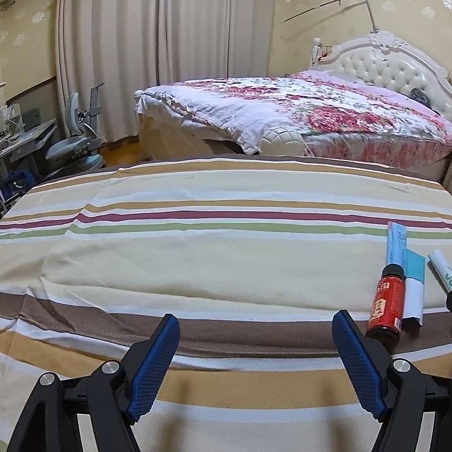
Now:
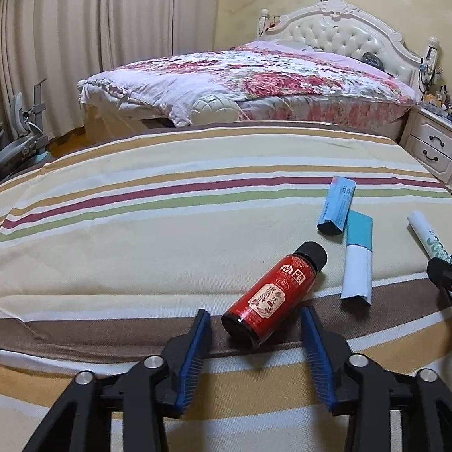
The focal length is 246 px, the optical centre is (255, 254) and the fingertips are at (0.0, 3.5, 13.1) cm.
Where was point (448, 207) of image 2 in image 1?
out of view
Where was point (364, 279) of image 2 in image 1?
[418, 306]
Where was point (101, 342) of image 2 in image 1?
[201, 339]
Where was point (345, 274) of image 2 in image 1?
[404, 300]
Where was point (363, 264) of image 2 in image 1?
[418, 294]
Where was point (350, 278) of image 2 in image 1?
[408, 303]
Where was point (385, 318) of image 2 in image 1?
[430, 339]
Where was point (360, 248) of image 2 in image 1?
[416, 281]
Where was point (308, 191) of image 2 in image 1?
[375, 230]
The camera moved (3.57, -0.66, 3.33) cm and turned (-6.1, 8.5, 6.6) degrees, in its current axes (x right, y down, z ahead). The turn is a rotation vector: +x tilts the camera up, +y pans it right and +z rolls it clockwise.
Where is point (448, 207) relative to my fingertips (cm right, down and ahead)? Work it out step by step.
Match in image 1: out of view, so can't triangulate
Estimated depth ~ 21.5 cm
Right of the camera ~ 22.4 cm
Down from the camera ~ -5.5 cm
From the fingertips = (right, down, depth) - fingertips = (22.4, -5.5, 21.5) - (0.0, 3.5, 13.1) = (22.4, -9.0, 8.4) cm
Between the fingers? no
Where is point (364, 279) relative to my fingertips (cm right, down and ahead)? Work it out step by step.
Match in image 1: (418, 306)
Lens distortion: too large to triangulate
Estimated depth ~ 13.2 cm
Right of the camera ~ 6.3 cm
Down from the camera ~ 1.5 cm
From the fingertips = (right, down, depth) - fingertips = (6.3, 1.5, 13.2) - (0.0, 3.5, 13.1) = (6.3, -2.0, 0.1) cm
Between the fingers? no
